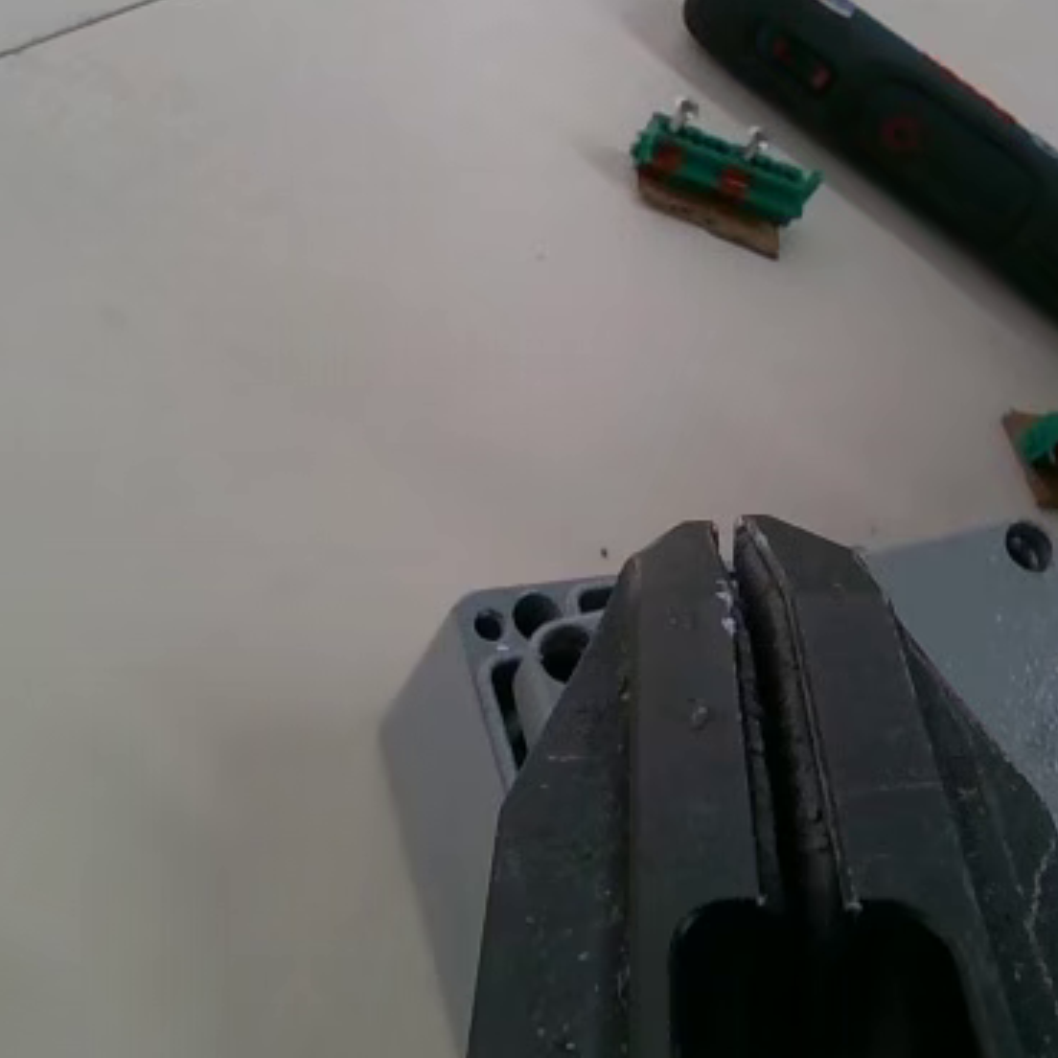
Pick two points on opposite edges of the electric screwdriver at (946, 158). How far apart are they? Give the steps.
True span ≈ 3.7 cm
Endpoints: (911, 206), (991, 100)
Span in pixels = sqrt((991 - 911)^2 + (206 - 100)^2) = 133 px
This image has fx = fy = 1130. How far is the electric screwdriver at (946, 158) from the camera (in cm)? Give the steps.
Distance from the camera = focal length * true span / span in pixels = 1130 * 3.7 / 133 = 31.4 cm
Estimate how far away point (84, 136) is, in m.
0.225
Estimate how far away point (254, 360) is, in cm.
21.3
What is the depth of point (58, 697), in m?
0.165
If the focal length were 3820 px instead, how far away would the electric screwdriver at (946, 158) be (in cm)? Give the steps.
Distance from the camera = focal length * true span / span in pixels = 3820 * 3.7 / 133 = 106.3 cm
